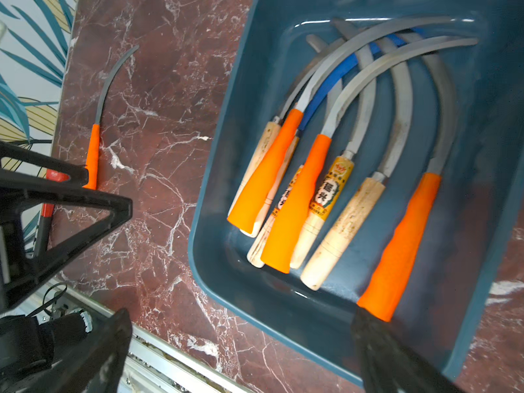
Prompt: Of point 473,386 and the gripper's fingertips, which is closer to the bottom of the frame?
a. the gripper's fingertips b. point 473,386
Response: b.

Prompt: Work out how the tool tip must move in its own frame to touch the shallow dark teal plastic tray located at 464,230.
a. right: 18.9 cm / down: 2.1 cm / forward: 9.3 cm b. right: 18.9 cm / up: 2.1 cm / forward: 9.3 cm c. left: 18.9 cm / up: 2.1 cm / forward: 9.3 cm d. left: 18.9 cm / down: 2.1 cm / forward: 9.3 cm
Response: a.

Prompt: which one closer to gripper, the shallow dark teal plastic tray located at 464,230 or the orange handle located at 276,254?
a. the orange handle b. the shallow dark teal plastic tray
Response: a.

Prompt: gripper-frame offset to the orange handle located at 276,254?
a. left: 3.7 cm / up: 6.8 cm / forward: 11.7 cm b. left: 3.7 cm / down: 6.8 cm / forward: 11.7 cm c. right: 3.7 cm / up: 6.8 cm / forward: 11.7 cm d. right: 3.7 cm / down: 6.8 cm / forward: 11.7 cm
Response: d.

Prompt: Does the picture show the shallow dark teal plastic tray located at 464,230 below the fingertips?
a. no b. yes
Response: a.

